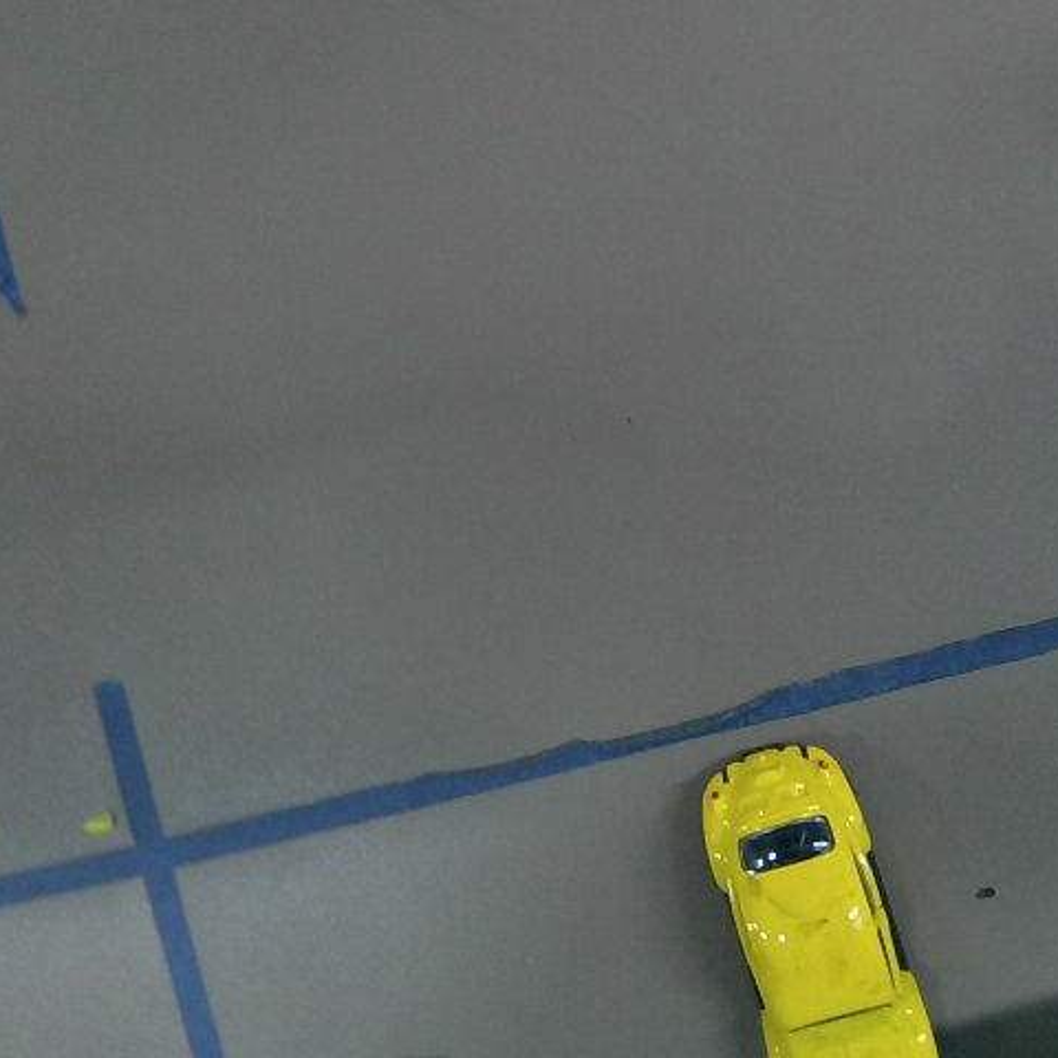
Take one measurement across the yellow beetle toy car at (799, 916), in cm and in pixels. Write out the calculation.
Real span ≈ 4.2 cm
Edges: (738, 935), (882, 892)
Apparent span = sqrt((882 - 738)^2 + (935 - 892)^2) = 150 px
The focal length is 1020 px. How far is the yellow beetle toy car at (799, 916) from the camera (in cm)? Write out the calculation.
Depth = focal length * real span / apparent span = 1020 * 4.2 / 150 = 28.6 cm
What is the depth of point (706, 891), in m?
0.314
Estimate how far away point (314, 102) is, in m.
0.320
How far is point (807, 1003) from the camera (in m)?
0.284
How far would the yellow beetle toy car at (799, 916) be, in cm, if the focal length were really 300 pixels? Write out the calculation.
Depth = focal length * real span / apparent span = 300 * 4.2 / 150 = 8.4 cm
